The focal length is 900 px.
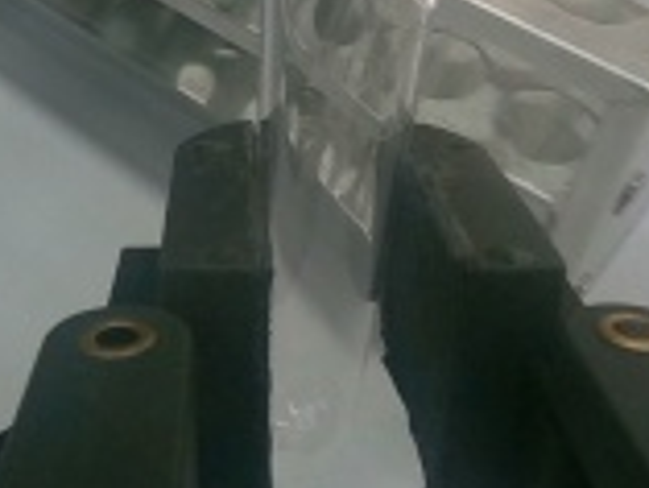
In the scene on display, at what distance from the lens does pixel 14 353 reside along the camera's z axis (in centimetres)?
17.6

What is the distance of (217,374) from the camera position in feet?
0.260

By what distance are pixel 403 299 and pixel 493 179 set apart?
0.60 inches

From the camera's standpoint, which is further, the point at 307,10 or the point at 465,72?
the point at 465,72

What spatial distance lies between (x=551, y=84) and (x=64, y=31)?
146 millimetres

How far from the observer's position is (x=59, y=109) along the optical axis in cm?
21.6

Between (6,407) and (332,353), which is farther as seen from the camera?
(6,407)

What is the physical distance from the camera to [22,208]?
7.77 inches

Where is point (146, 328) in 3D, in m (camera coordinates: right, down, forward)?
(-0.015, 0.007, 0.073)

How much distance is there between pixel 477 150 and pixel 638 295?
0.109 meters

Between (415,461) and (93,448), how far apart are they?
116 mm

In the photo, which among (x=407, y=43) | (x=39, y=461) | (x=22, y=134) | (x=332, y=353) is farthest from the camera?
(x=22, y=134)

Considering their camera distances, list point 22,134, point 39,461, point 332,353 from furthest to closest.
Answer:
point 22,134
point 332,353
point 39,461

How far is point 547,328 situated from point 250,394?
2.7 cm

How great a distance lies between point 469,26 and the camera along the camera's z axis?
5.37 inches

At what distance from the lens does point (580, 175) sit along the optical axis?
14.2 centimetres

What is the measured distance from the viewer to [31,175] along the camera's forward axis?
0.666ft

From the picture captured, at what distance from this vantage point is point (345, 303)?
99 millimetres

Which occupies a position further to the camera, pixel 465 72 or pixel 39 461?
pixel 465 72

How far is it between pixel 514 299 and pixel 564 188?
0.236ft

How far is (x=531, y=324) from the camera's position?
80mm

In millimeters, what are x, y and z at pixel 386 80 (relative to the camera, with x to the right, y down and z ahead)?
(5, -15, 81)

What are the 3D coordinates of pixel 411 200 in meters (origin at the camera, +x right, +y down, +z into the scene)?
(0.008, -0.004, 0.090)
